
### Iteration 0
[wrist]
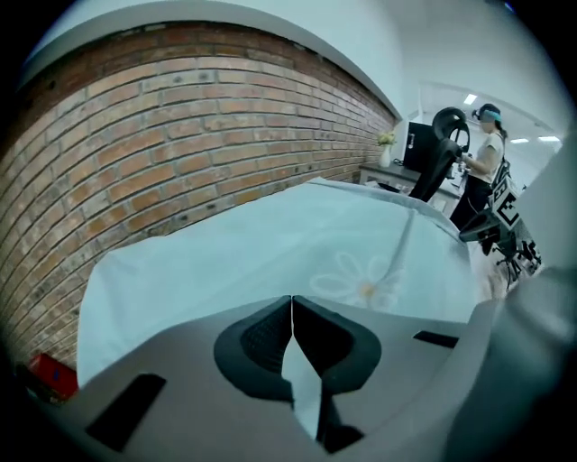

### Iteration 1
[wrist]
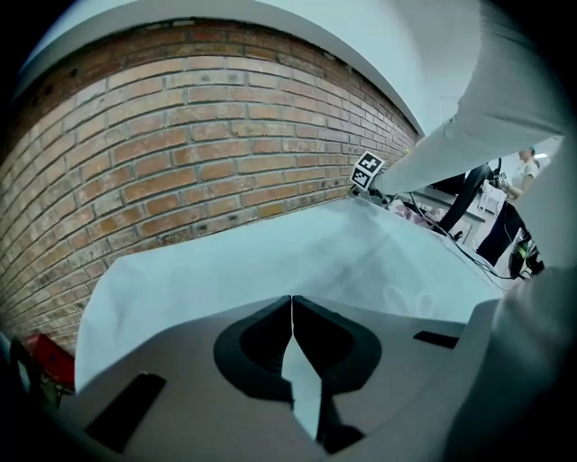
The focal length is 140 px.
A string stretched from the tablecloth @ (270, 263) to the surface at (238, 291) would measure 0.08 m.
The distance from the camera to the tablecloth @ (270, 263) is 0.24 m.
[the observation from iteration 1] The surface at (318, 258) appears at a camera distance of 0.25 m.
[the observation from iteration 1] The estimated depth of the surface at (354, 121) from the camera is 0.59 m.
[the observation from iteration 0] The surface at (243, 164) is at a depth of 0.49 m.
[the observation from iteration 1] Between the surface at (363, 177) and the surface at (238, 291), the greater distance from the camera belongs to the surface at (363, 177).
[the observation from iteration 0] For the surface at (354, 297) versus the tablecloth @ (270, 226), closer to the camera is the surface at (354, 297).
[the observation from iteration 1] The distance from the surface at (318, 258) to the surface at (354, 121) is 0.80 m.
